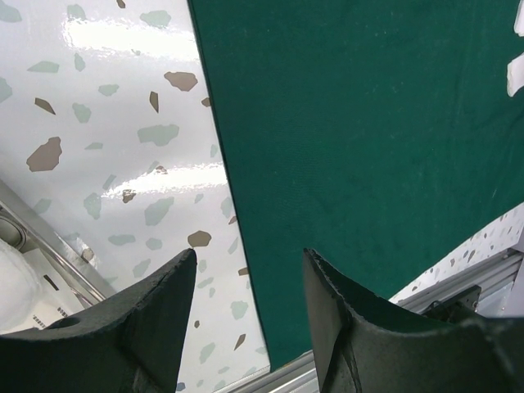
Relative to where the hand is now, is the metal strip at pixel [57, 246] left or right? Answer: left
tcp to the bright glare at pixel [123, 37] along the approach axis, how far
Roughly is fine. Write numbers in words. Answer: one hundred four millimetres
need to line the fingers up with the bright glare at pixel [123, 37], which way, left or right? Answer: left
